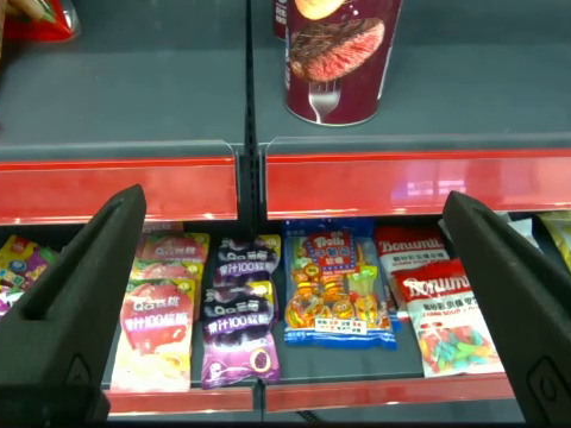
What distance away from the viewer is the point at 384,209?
0.791 feet

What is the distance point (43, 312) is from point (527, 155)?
0.26m

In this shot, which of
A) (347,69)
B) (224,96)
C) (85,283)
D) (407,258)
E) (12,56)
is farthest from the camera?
(407,258)

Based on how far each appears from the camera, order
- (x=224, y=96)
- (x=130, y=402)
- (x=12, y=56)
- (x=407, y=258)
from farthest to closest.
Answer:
(x=407, y=258) > (x=130, y=402) > (x=12, y=56) > (x=224, y=96)

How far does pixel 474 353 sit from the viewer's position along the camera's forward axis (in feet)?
1.82

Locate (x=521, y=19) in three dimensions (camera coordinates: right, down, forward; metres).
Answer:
(0.231, -0.191, 0.390)

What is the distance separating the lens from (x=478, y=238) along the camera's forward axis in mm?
106

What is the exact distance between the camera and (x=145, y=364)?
51.5 cm

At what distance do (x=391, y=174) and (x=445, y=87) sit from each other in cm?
10.5

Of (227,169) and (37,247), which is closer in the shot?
(227,169)

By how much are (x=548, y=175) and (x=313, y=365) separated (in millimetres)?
395

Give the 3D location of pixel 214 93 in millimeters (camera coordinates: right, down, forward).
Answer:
(-50, -85, 274)

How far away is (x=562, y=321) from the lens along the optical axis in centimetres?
7.8

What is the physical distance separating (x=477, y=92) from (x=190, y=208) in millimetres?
219

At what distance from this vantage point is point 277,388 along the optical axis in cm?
51.7

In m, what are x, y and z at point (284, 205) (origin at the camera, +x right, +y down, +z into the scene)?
(0.000, -0.005, 0.234)

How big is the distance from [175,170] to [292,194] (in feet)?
0.23

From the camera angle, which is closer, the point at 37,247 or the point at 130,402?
the point at 130,402

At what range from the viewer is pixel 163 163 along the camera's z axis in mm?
223

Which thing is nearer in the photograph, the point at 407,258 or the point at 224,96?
the point at 224,96

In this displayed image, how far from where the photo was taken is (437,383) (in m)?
0.54

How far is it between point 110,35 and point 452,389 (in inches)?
23.69

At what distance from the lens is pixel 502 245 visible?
99 mm
